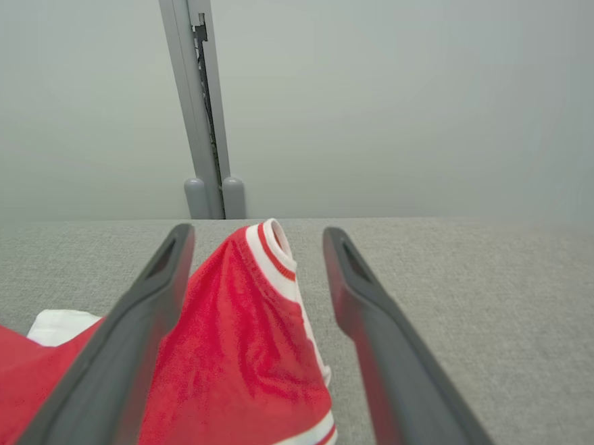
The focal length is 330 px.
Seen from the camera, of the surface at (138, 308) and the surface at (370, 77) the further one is the surface at (370, 77).
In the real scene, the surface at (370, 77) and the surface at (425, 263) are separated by twelve inches, point to point.
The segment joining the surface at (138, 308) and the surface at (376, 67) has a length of nineteen inches.
